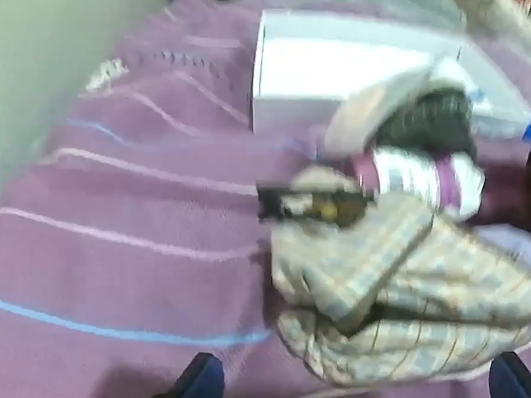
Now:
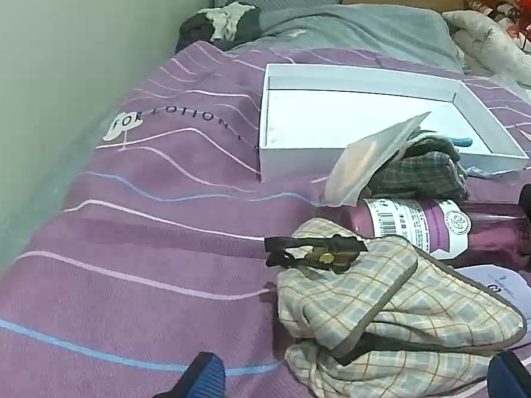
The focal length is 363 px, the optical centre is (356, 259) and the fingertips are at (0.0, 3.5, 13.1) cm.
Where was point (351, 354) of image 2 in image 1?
[359, 325]
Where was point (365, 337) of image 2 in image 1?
[375, 307]
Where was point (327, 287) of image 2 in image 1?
[331, 247]
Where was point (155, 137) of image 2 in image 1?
[141, 83]
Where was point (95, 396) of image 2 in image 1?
[67, 372]
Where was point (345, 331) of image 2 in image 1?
[352, 299]
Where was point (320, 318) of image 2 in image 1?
[324, 284]
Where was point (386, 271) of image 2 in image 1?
[399, 231]
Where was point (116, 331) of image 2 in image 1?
[91, 296]
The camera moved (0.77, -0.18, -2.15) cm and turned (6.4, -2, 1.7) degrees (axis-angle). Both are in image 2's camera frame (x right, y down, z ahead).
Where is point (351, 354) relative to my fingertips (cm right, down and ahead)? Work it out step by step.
Match in image 1: (359, 325)
Lens distortion: small
With the camera's turn undone = (359, 325) rotated by (-6.4, 2, -1.7) degrees = (375, 368)
Disparity in x = 375 - 351 = 24 px
Pixels from centre = 375 - 356 = 19 px
Depth = (focal length × move right - pixels from centre × move ahead) / disparity = (363 × 0.77 - 19 × (-2.15)) / 24 = (279.51 - (-40.85)) / 24 = 320.36 / 24 = 13.3 cm
Right of the camera = (x - centre x) × depth / focal length = (351 - 356) × 13.3 / 363 = -0.2 cm
Down from the camera = (y - centre y) × depth / focal length = (354 - 259) × 13.3 / 363 = 3.5 cm
Offset = (right, down, depth) - fingertips = (-0.2, 3.5, 13.3) - (0.0, 3.5, 13.1) = (-0.2, 0.0, 0.2) cm
Between the fingers? yes
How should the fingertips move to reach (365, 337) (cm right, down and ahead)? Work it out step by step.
Match in image 1: (375, 307)
Lens distortion: small
With the camera's turn undone = (375, 307) rotated by (-6.4, 2, -1.7) degrees = (390, 348)
Disparity in x = 390 - 365 = 25 px
Pixels from centre = 390 - 356 = 34 px
Depth = (focal length × move right - pixels from centre × move ahead) / disparity = (363 × 0.77 - 34 × (-2.15)) / 25 = (279.51 - (-73.1)) / 25 = 352.61 / 25 = 14.1 cm
Right of the camera = (x - centre x) × depth / focal length = (365 - 356) × 14.1 / 363 = 0.3 cm
Down from the camera = (y - centre y) × depth / focal length = (337 - 259) × 14.1 / 363 = 3.0 cm
Offset = (right, down, depth) - fingertips = (0.3, 3.0, 14.1) - (0.0, 3.5, 13.1) = (0.3, -0.5, 1.0) cm
Between the fingers? maybe
